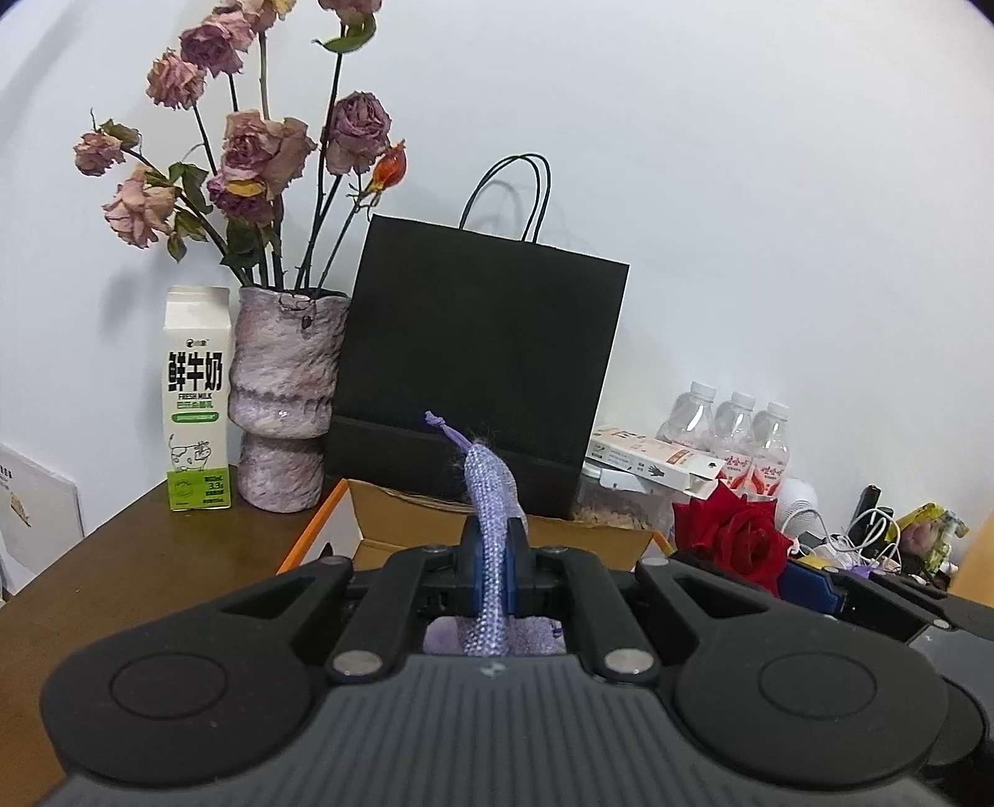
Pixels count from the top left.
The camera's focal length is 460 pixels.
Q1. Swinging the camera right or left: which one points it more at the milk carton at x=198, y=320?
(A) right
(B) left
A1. B

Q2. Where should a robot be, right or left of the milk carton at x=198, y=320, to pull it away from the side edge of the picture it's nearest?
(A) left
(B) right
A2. B

